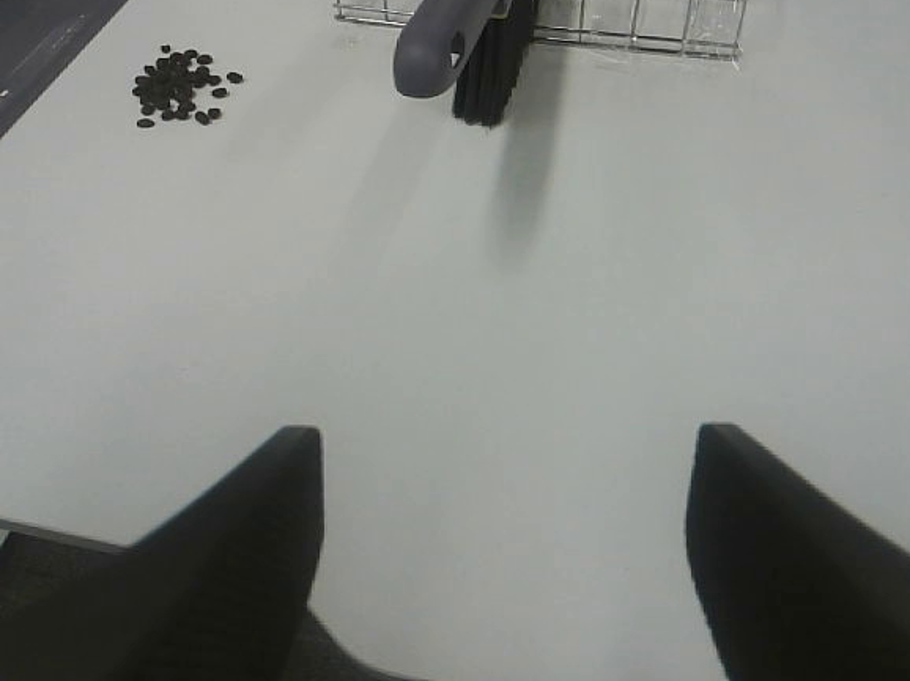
Does the purple brush at pixel <473, 5> lie closer than 70 cm to the tips of the claw? Return a boolean.
True

